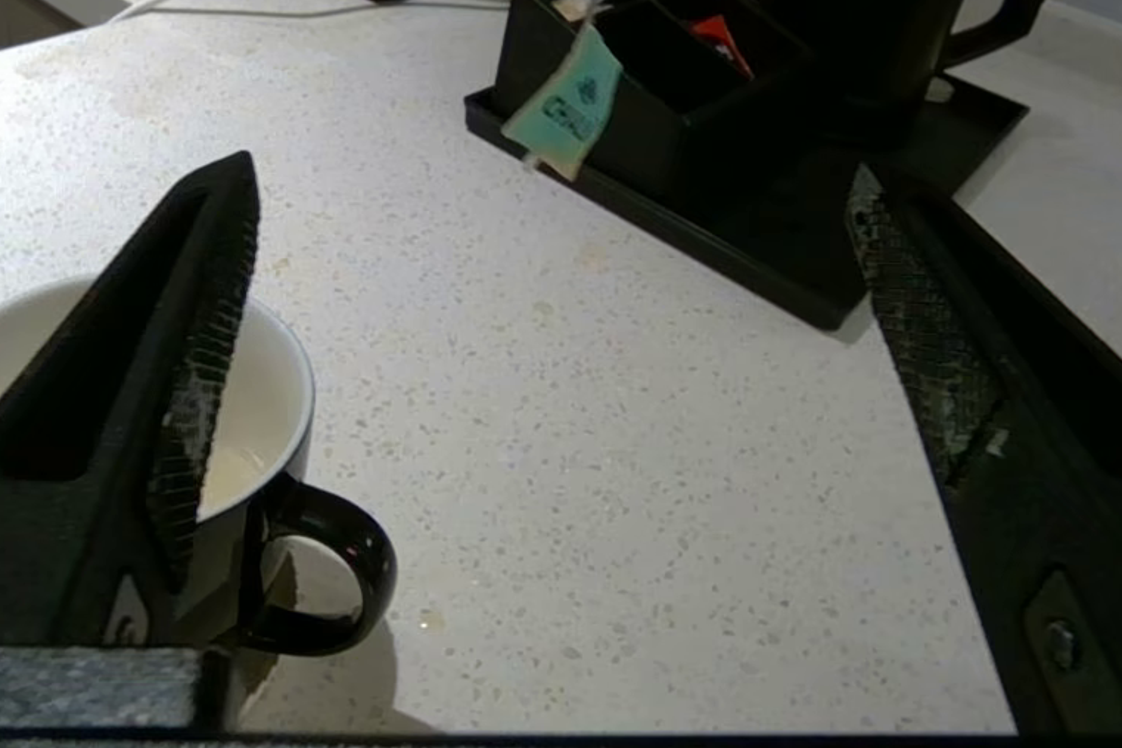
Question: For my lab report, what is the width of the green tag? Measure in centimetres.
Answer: ~3.8 cm.

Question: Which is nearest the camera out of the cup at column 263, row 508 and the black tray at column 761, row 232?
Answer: The cup.

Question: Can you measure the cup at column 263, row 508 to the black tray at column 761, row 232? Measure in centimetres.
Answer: ~34.9 cm.

